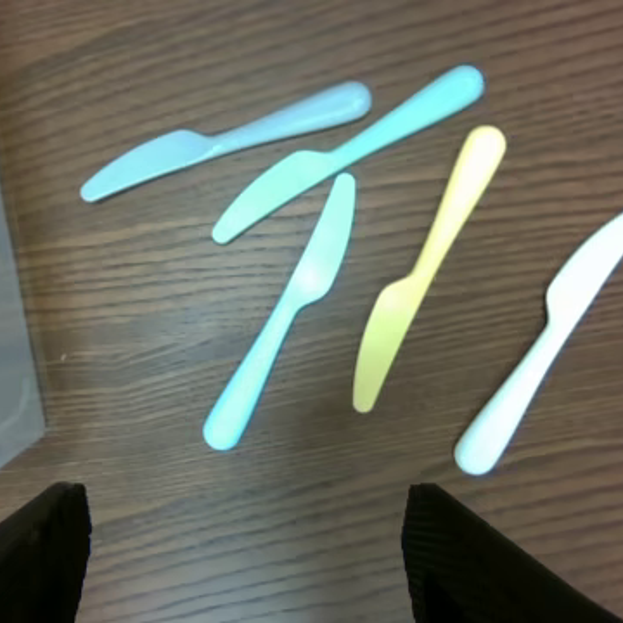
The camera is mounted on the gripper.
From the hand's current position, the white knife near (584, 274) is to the right.
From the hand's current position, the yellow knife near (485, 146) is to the right.
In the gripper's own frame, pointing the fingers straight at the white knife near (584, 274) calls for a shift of 190mm right and 39mm down.
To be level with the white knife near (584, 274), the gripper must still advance 217mm.
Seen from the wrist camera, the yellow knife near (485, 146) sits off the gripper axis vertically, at 25mm up.
